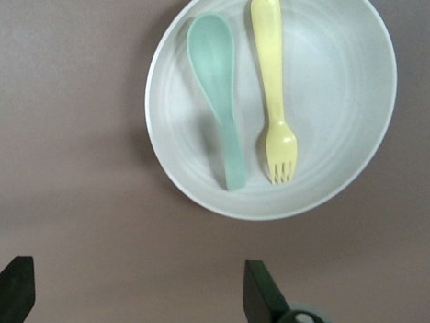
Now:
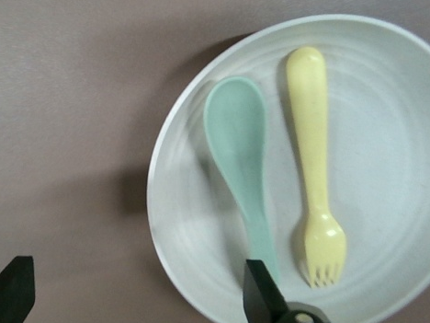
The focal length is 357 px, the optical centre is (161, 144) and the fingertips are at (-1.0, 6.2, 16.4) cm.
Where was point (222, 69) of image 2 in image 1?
[200, 8]
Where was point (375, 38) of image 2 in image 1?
out of view
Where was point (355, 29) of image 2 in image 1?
out of view
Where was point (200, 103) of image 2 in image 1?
[184, 35]
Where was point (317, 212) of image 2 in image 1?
[275, 122]
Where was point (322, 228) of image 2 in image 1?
[279, 136]
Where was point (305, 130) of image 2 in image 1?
[265, 57]
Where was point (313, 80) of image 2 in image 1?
[271, 17]
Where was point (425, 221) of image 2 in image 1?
[359, 130]
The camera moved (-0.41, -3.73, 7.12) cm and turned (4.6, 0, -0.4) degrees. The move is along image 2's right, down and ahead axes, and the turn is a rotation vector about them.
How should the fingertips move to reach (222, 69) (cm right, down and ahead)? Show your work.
In image 1: (200, 8)
Lens distortion: small
Without the rotation = (200, 8) rotated by (-4.6, 0, 0.4) degrees = (200, 40)
Shift in y = 40 - 69 = -29 px
Pixels from centre = 40 - 144 = -104 px
Depth = (focal length * move down - pixels from centre * move ahead) / shift = (357 * (-3.73) - (-104) * 7.12) / (-29) = (-1331.61 - (-740.48)) / (-29) = -591.13 / (-29) = 20.4 cm
Right of the camera = (x - centre x) * depth / focal length = (222 - 161) * 20.4 / 357 = 3.5 cm
Down from the camera = (y - centre y) * depth / focal length = (69 - 144) * 20.4 / 357 = -4.3 cm
Offset = (right, down, depth) - fingertips = (3.5, -4.3, 20.4) - (-1.0, 6.2, 16.4) = (4.5, -10.5, 4.0) cm
Between the fingers? no
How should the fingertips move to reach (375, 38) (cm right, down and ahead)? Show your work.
In image 1: out of view, so can't triangulate
Depth by eye ~ 20.0 cm
Right of the camera = (x - centre x) * depth / focal length = (375 - 161) * 20.0 / 357 = 12.0 cm
Down from the camera = (y - centre y) * depth / focal length = (38 - 144) * 20.0 / 357 = -5.9 cm
Offset = (right, down, depth) - fingertips = (12.0, -5.9, 20.0) - (-1.0, 6.2, 16.4) = (13.0, -12.1, 3.6) cm
Between the fingers? no
